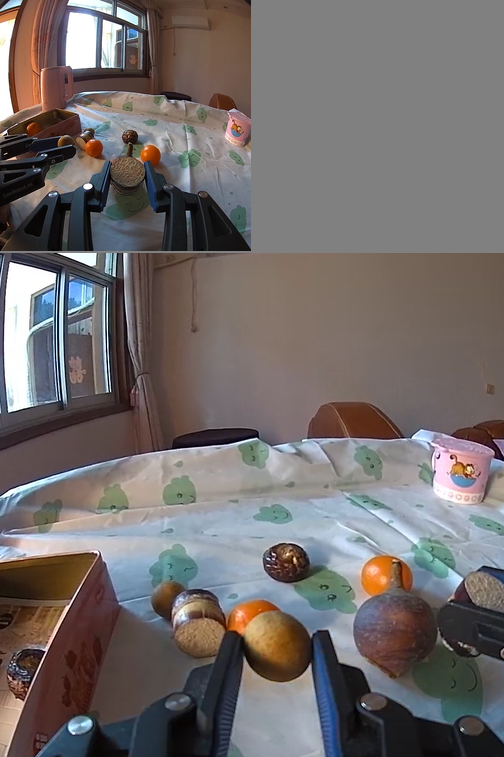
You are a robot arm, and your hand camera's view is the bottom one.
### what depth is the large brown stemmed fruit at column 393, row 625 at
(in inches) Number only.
5.7

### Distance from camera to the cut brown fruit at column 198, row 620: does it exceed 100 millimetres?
Yes.

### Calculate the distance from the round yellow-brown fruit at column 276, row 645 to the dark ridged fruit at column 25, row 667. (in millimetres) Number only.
147

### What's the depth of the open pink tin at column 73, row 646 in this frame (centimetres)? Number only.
14.6

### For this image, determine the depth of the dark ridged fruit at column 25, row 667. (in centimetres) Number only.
13.4

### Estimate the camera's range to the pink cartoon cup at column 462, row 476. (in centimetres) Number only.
39.7

